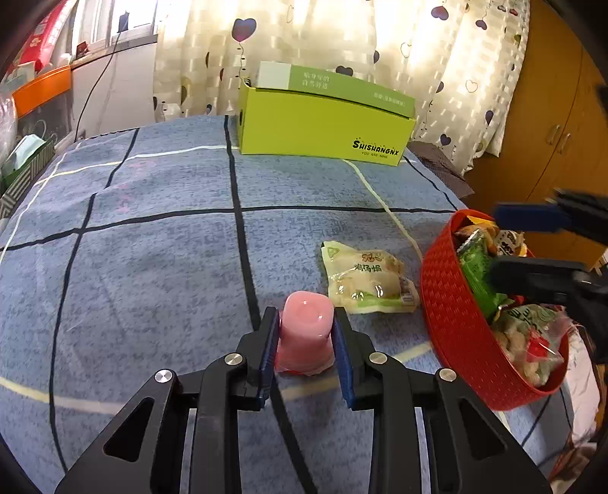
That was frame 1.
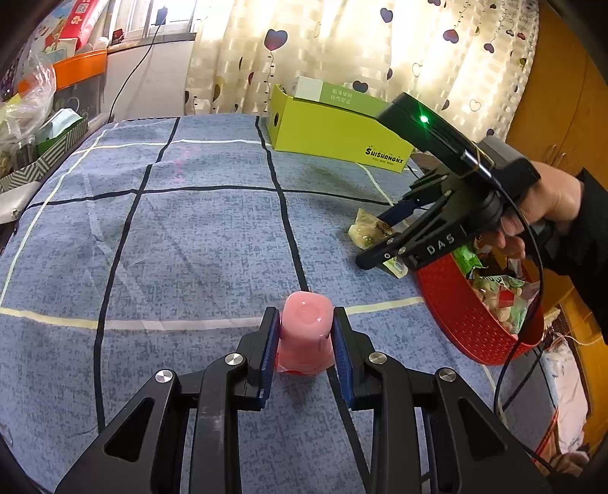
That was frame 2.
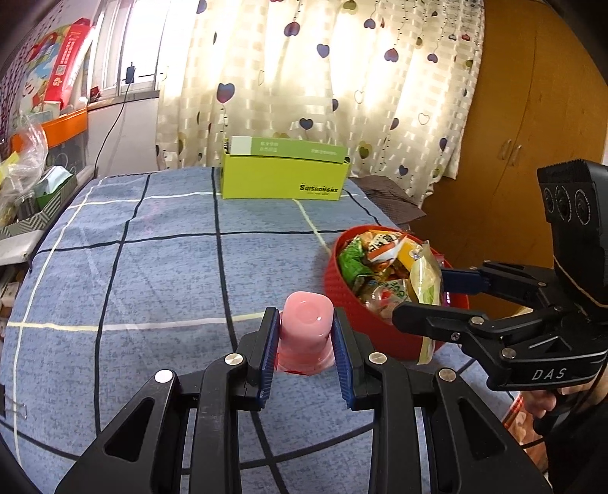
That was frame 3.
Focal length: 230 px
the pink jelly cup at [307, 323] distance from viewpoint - 10.5 centimeters.
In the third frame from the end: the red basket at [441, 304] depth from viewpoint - 14.9 centimeters.
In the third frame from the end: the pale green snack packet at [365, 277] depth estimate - 16.1 centimeters.
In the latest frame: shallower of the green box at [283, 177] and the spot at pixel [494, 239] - The green box at [283, 177].
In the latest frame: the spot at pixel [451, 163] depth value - 86.7 centimeters.
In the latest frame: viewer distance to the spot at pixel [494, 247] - 74.1 centimeters.
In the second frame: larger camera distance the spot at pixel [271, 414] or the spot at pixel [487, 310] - The spot at pixel [487, 310].
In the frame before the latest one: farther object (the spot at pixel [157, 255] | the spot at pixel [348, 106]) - The spot at pixel [348, 106].
